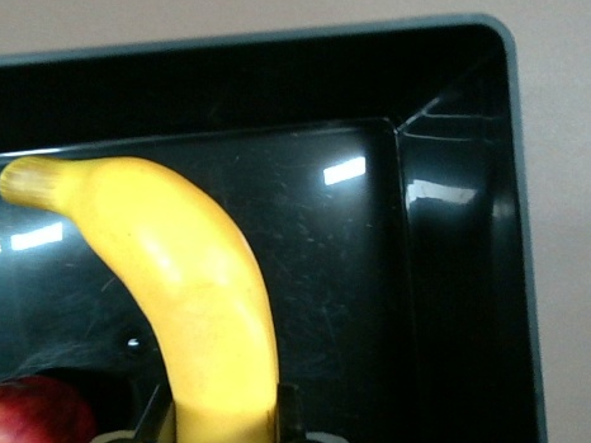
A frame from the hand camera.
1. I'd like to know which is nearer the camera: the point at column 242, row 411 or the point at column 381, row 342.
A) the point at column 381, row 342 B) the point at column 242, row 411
B)
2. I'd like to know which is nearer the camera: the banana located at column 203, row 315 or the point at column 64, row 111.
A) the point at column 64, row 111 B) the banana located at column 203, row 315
B)
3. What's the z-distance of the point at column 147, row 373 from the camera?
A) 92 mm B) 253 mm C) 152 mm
B)
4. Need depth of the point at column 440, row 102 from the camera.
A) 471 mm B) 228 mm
B)
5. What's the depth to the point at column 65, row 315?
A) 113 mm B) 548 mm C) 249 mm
C)
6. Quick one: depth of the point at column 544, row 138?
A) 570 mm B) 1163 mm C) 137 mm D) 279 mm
D)
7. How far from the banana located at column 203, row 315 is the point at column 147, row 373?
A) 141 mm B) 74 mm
A)
